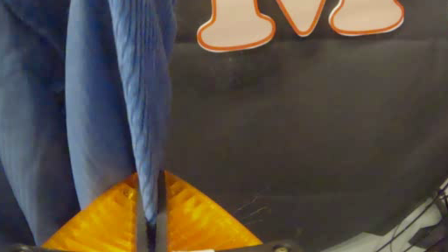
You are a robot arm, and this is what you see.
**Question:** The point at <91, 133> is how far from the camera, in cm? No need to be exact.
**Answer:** 11 centimeters

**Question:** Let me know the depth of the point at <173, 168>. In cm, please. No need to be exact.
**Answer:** 53 centimeters

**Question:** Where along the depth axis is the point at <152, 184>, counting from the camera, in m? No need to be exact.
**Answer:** 0.12 meters

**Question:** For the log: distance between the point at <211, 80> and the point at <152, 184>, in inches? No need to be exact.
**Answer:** 13 inches

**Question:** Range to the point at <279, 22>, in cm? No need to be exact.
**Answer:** 37 centimeters

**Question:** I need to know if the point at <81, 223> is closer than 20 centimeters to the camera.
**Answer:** yes

